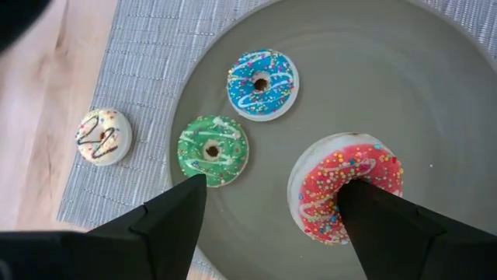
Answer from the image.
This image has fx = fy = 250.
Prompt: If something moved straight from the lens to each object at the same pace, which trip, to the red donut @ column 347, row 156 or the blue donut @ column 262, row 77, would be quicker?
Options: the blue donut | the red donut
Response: the red donut

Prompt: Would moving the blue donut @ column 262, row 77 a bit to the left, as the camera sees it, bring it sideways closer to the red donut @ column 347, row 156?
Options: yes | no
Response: no

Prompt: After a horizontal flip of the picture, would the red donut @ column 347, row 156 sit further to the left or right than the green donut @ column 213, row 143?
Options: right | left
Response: left

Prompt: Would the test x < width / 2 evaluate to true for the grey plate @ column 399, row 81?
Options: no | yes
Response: no

